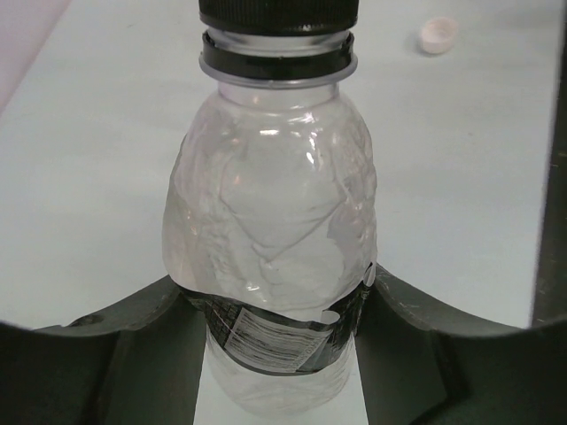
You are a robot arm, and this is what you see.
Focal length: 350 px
How far is point (422, 248) from me, looking through this camera, in meters?
Approx. 0.268 meters
Looking at this photo, what's the depth of point (437, 405), in meters?
Approx. 0.068 meters
distance camera point (102, 119)
Give it in meters.
Approx. 0.444 meters
I need to know: is point (384, 59) over 0.2 meters from the camera?
Yes
What depth would a depth sensor at the camera report for point (385, 259), in meters?
Approx. 0.273 meters
Say how far point (246, 313) is from point (437, 405). Give it in meters.
Approx. 0.046 meters
